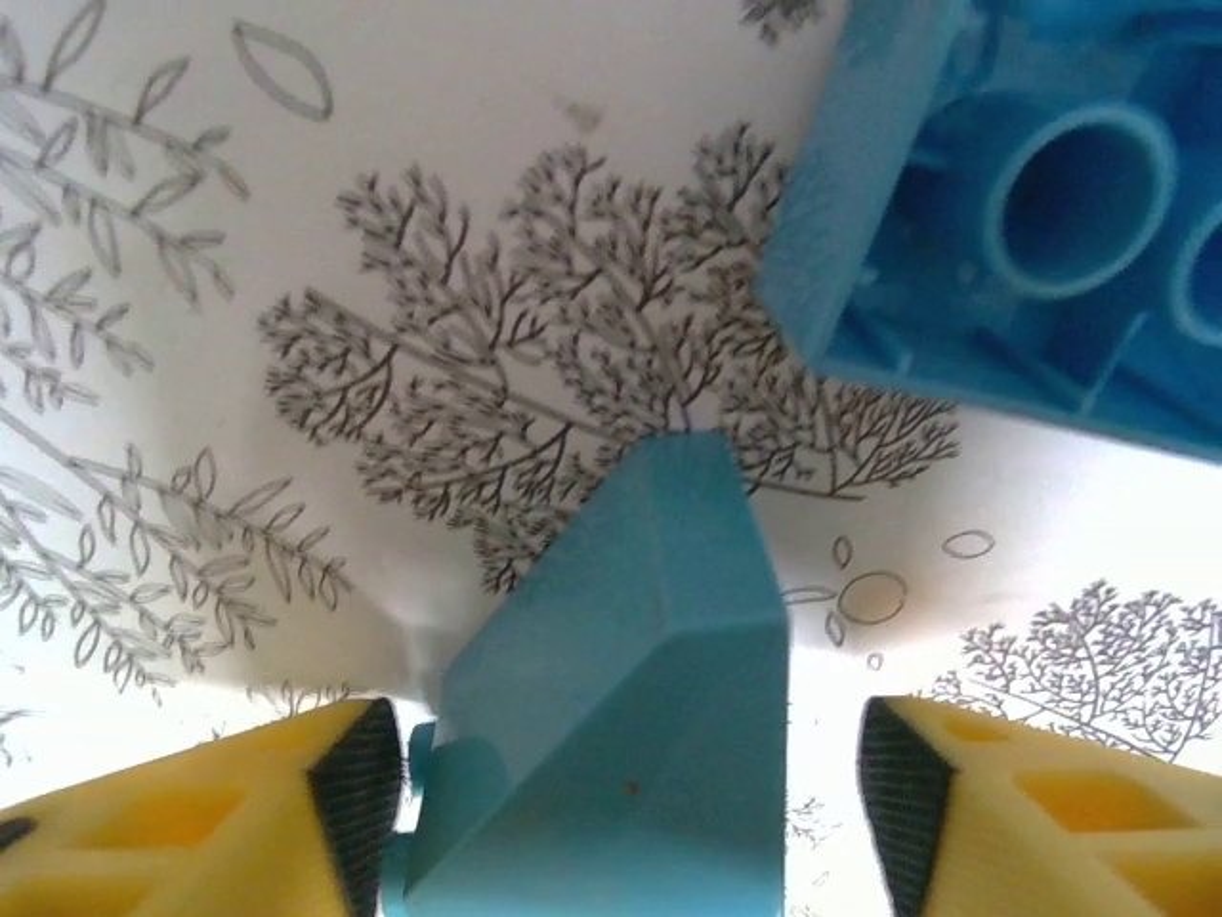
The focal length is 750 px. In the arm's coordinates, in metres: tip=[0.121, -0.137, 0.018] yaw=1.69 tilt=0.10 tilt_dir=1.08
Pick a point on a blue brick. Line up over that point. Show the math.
Blue brick: pixel (621, 650)
Where the gripper would land: (631, 732)
Gap right in the image ~ -0.003 m
Gap up in the image ~ 0.030 m
Image right, in the arm's axes = (cos(yaw), sin(yaw)) = (cos(1.69), sin(1.69)) = (-0.119, 0.993)
Image up, in the arm's axes = (-sin(yaw), cos(yaw)) = (-0.993, -0.119)
Move = gap right * image right + gap up * image up = -0.003 * (-0.119, 0.993) + 0.030 * (-0.993, -0.119) = (-0.029, -0.007) m
New position = tip + move = (0.121, -0.137) + (-0.029, -0.007) = (0.092, -0.144) m
Length of the move = sqrt((-0.029)**2 + (-0.007)**2) = 0.030 m
Lined up before moving (within 0.02 m)? 0.030 >= 0.02, so no
